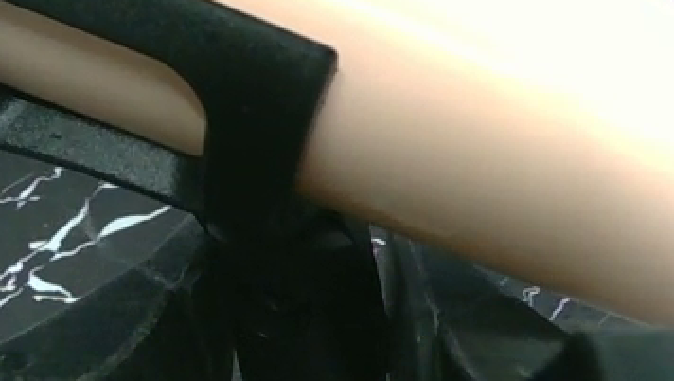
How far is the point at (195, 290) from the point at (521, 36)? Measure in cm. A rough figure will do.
5 cm
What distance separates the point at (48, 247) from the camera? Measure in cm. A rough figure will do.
36 cm
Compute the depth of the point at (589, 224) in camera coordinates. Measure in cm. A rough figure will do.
7 cm
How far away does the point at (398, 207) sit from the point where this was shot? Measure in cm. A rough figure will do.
8 cm
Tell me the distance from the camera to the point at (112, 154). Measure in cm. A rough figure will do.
8 cm
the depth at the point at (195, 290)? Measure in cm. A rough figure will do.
10 cm
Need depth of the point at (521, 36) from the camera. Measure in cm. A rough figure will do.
7 cm
